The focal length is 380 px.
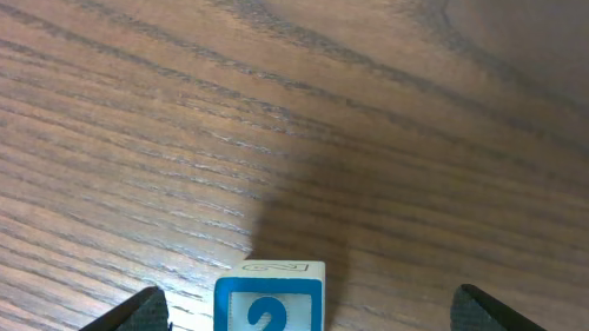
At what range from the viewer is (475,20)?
0.438 ft

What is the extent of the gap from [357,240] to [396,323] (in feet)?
0.10

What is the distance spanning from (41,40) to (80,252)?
0.271 feet

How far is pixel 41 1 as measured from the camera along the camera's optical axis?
0.497ft

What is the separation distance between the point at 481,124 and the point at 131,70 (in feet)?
0.42

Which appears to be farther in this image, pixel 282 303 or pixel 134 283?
pixel 134 283

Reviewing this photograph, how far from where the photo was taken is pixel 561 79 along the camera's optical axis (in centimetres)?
12.9

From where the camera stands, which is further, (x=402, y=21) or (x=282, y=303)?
(x=402, y=21)

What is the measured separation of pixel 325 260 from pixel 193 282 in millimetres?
47

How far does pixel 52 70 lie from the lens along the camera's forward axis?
0.485 ft

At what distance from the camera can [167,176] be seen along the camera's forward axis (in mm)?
139

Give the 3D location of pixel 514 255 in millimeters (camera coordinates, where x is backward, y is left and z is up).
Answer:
(-125, -74, -30)

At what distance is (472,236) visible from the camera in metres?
0.13

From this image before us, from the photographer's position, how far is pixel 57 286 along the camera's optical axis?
0.457 feet

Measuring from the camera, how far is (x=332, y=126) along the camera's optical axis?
0.14m

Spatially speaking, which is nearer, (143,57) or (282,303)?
(282,303)

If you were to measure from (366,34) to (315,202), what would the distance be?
6.2 centimetres

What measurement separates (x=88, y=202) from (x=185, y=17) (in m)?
0.08

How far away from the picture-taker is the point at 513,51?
0.430ft

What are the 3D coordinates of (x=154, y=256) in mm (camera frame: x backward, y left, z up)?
(-137, 50, -33)

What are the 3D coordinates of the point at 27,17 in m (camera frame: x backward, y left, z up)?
(-0.151, 0.103, 0.057)
